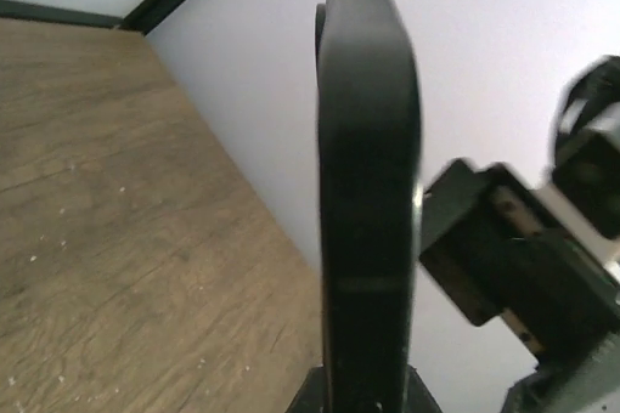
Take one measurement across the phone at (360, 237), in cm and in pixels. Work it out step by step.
Physical span ≈ 1.0 cm
Opposite edges: (320, 238), (418, 236)
Span in the image = √((418 − 320)² + (238 − 236)²) = 98 px
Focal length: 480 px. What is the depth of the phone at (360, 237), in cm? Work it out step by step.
Depth = focal length × physical span ÷ span in the image = 480 × 1.0 ÷ 98 = 4.9 cm
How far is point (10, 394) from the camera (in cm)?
30.5
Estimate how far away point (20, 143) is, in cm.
41.5
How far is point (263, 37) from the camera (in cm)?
74.5
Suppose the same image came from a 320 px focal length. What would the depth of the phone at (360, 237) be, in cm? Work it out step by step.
Depth = focal length × physical span ÷ span in the image = 320 × 1.0 ÷ 98 = 3.3 cm
